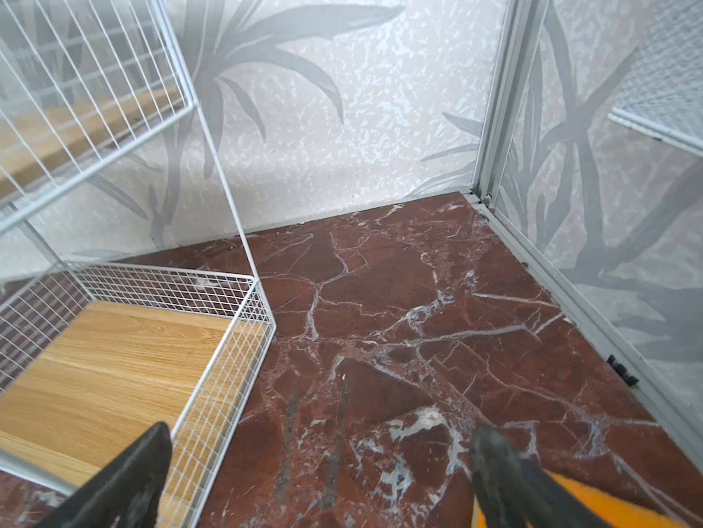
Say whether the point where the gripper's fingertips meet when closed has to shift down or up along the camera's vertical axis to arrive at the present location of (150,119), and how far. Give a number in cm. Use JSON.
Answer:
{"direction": "up", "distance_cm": 13.1}

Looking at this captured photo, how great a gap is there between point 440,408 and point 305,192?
0.381 metres

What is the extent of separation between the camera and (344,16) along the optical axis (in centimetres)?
39.2

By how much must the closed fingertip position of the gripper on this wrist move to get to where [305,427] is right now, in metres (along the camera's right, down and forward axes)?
(-0.033, 0.094, 0.185)

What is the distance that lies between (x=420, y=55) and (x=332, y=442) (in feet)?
1.553

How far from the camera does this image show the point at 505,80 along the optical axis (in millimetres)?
449

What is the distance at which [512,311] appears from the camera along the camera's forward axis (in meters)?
0.357

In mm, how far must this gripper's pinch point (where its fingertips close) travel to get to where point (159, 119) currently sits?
186

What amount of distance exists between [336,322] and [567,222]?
33.0 centimetres

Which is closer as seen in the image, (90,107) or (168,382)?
(90,107)

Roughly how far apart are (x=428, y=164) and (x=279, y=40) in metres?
0.298

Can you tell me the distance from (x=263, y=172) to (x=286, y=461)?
39.7cm

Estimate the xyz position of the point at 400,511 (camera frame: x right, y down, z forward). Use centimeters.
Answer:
(3.6, 17.8, 23.4)

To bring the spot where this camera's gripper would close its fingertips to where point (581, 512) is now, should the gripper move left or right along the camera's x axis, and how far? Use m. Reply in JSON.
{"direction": "right", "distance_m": 0.059}

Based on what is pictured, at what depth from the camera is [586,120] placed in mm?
379

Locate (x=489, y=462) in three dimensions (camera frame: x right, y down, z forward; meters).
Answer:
(0.038, 0.052, 0.087)

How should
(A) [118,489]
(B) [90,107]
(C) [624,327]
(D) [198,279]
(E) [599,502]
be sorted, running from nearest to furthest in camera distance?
(A) [118,489] < (B) [90,107] < (E) [599,502] < (C) [624,327] < (D) [198,279]

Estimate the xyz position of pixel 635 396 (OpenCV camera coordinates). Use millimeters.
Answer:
(240, 106, 286)

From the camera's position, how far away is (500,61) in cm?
44.8

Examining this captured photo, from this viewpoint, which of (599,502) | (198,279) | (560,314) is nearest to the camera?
(599,502)

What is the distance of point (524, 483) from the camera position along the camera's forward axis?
0.074 meters

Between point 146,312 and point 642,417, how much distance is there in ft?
1.731

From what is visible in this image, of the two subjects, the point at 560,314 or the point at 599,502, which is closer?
the point at 599,502

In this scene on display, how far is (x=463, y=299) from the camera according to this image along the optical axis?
371 millimetres

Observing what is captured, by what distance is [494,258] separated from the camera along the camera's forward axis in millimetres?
415

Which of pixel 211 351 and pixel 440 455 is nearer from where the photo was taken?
pixel 440 455

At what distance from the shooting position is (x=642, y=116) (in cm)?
20.7
